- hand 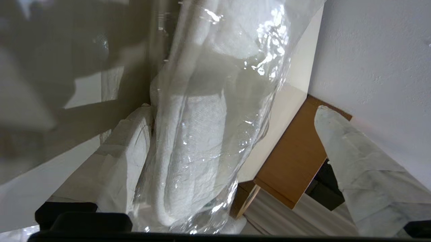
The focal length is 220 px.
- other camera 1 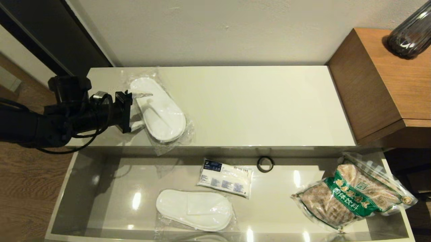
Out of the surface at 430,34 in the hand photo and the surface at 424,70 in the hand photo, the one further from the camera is the surface at 424,70 in the hand photo.
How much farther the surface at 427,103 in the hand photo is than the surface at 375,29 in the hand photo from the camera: 8.5 centimeters.
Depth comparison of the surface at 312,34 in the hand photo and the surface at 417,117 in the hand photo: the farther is the surface at 417,117 in the hand photo.
